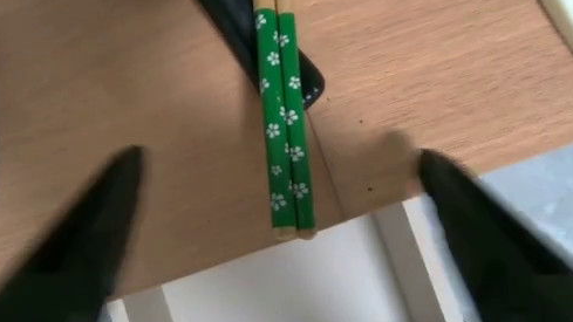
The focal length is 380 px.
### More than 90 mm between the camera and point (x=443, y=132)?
Yes.

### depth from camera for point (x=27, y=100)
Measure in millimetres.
148

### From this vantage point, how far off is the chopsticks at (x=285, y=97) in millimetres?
139

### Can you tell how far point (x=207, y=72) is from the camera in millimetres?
152

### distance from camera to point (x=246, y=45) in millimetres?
146

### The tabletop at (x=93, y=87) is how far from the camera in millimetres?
149

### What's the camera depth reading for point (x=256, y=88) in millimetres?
151

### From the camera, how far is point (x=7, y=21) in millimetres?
153

